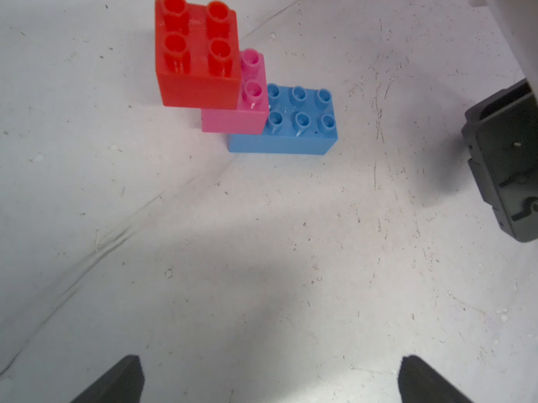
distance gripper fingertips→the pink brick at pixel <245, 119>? 10.3 centimeters
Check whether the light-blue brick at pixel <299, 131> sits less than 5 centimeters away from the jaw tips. no
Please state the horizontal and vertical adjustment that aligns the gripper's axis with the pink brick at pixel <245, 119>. left 1.4 centimeters, up 7.2 centimeters
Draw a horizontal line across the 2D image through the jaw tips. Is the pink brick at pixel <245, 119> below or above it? above
